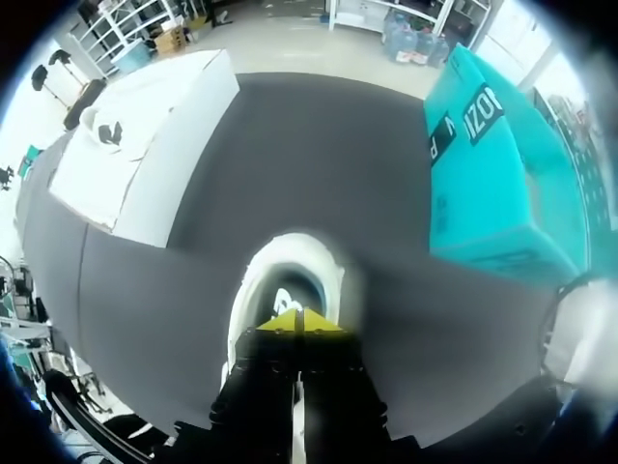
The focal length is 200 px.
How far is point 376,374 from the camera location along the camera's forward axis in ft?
0.642

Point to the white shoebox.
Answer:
(145, 145)

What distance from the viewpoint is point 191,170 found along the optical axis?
0.245 metres

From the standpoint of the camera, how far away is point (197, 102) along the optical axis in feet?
0.652

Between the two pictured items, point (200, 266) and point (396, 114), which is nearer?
point (200, 266)

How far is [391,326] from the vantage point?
0.208 metres

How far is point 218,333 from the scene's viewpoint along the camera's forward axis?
208 millimetres

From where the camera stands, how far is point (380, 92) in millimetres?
276

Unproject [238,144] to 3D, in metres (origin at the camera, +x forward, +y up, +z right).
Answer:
(0.257, 0.124, -0.090)

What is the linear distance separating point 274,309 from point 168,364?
21.8 centimetres

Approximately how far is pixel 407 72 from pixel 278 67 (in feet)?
0.759

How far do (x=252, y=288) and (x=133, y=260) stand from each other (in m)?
0.233

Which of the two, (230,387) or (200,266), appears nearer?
(230,387)

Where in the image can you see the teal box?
(483, 163)

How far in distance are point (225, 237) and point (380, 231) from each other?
0.607 feet

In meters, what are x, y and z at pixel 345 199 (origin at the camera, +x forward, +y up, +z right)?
(0.238, 0.040, 0.051)

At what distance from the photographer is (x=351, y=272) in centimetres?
22.2

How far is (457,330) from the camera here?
202 millimetres

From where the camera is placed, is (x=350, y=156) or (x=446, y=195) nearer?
(x=446, y=195)
